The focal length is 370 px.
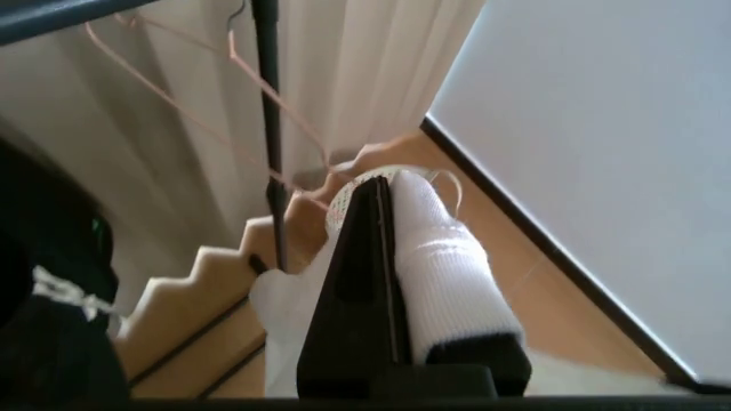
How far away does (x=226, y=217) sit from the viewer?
1.160 meters

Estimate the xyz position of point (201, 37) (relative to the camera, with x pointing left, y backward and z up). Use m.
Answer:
(0.288, -0.672, 0.304)

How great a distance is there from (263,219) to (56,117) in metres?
0.908

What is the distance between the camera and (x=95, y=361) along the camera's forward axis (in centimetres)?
48.7

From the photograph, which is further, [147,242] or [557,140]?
[557,140]

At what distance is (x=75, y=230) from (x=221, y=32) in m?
0.418

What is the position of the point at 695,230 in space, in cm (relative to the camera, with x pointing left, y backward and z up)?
(-97.6, -107.3, -7.4)

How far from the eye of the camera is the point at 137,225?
862mm

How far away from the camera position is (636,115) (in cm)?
103.8

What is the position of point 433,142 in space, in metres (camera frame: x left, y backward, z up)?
(-0.345, -1.776, 0.299)

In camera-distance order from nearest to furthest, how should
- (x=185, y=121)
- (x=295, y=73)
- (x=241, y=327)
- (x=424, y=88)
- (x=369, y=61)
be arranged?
(x=185, y=121) → (x=295, y=73) → (x=369, y=61) → (x=241, y=327) → (x=424, y=88)

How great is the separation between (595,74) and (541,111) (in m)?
0.209

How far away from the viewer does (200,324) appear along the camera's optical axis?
4.033 ft

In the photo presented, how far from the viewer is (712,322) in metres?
1.182

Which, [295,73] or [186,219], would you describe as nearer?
[295,73]

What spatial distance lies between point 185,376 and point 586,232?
146.4cm

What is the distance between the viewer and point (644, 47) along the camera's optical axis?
0.945m

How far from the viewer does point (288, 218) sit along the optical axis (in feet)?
4.869

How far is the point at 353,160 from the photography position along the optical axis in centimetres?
158.2

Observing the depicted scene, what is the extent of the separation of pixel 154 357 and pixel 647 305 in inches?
66.80

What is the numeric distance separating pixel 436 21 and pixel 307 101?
0.467 m

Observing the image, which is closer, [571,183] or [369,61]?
[369,61]

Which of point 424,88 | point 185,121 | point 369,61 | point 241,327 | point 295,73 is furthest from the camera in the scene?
point 424,88
